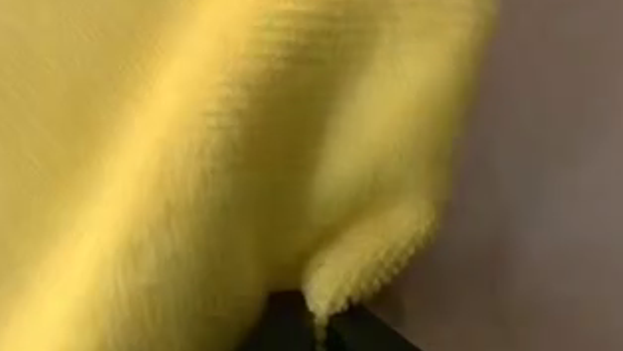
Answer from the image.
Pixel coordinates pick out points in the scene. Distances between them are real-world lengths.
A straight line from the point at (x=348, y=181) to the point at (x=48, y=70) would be 0.052 m long.
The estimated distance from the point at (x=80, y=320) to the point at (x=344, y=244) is 0.043 m.
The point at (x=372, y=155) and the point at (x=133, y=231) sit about 0.039 m from each other.
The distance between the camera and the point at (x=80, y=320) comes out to 0.096 m.
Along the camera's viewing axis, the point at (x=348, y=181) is 0.104 m out.
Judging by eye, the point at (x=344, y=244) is 0.103 m from the camera.
